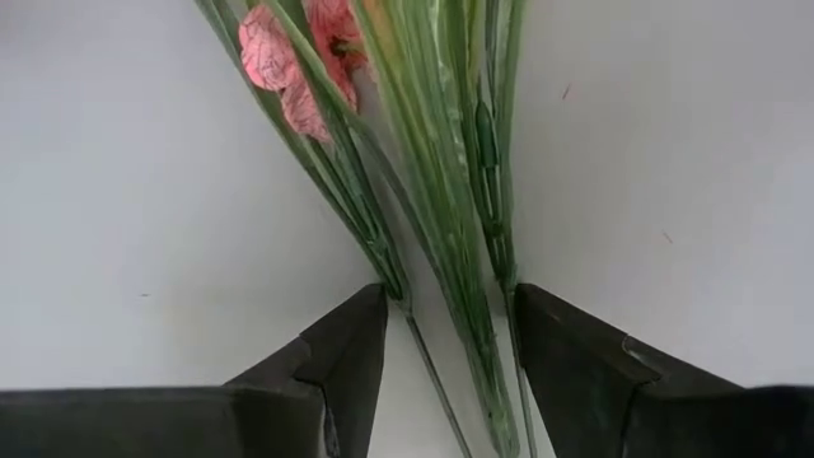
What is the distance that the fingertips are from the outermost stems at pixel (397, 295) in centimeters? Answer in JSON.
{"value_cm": 1.5}
